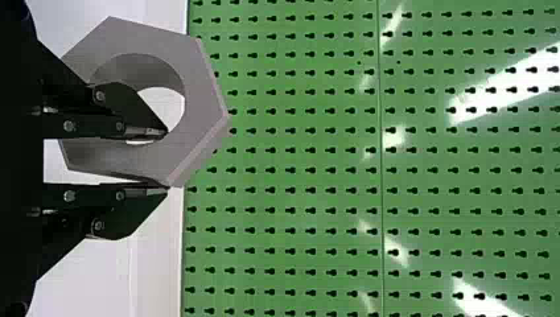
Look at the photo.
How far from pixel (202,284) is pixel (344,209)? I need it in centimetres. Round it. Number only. 41
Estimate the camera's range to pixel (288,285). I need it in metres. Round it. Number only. 0.71
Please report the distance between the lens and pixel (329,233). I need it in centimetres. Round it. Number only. 72
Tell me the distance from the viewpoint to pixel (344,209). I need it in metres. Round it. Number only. 0.72
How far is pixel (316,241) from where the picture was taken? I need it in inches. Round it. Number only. 28
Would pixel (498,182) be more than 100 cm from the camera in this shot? Nope.
